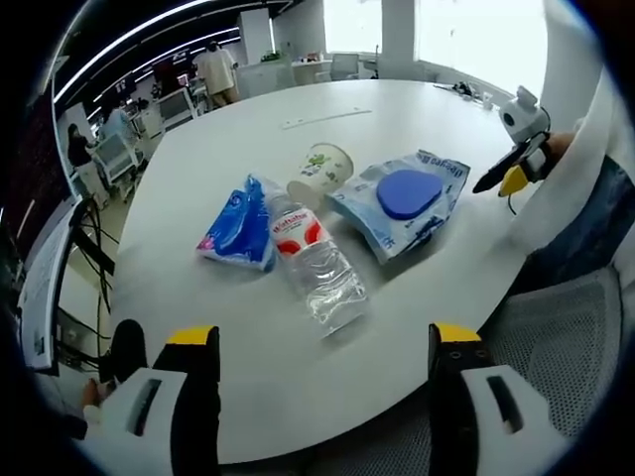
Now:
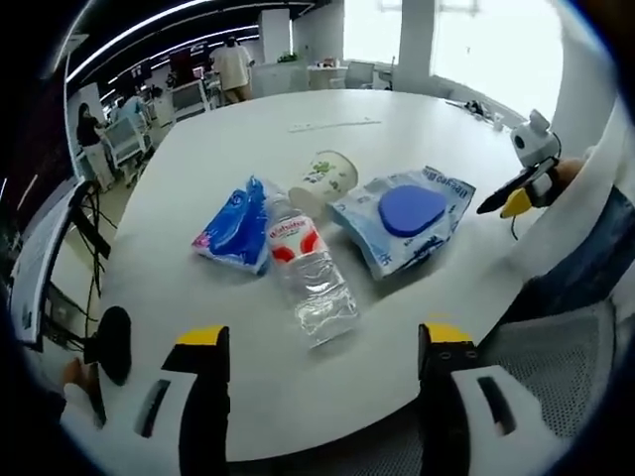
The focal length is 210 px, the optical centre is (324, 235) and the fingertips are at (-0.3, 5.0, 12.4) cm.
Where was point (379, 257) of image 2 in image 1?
[383, 241]
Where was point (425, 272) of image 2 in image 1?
[428, 252]
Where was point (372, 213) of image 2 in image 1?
[371, 200]
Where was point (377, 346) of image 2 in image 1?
[388, 329]
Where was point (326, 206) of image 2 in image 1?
[325, 197]
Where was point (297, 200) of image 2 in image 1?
[296, 194]
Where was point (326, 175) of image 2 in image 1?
[322, 167]
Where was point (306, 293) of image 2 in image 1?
[316, 281]
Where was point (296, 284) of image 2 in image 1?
[304, 275]
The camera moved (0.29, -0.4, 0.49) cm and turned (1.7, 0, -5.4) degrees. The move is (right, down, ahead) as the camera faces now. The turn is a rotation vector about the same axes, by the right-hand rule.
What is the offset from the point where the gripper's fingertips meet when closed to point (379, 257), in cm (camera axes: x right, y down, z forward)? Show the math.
Same point in image 1: (383, 241)
Lens distortion: small
With the camera's turn undone = (383, 241) rotated by (-1.7, 0, 5.4) degrees = (382, 253)
Parallax in y = 253 - 257 = -4 px, too small to triangulate
Estimated depth ≈ 20.9 cm
Right of the camera ≈ 5.6 cm
Down from the camera ≈ 2.3 cm
Offset = (right, down, depth) - fingertips = (5.6, 2.3, 20.9) - (-0.3, 5.0, 12.4) = (5.9, -2.7, 8.5) cm
Between the fingers? no
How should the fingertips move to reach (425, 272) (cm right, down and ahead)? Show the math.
Same point in image 1: (428, 252)
Lens distortion: small
With the camera's turn undone = (428, 252) rotated by (-1.7, 0, 5.4) degrees = (426, 268)
Parallax in y = 268 - 272 = -4 px, too small to triangulate
Estimated depth ≈ 23.1 cm
Right of the camera ≈ 12.1 cm
Down from the camera ≈ 4.5 cm
Offset = (right, down, depth) - fingertips = (12.1, 4.5, 23.1) - (-0.3, 5.0, 12.4) = (12.4, -0.5, 10.7) cm
Between the fingers? no
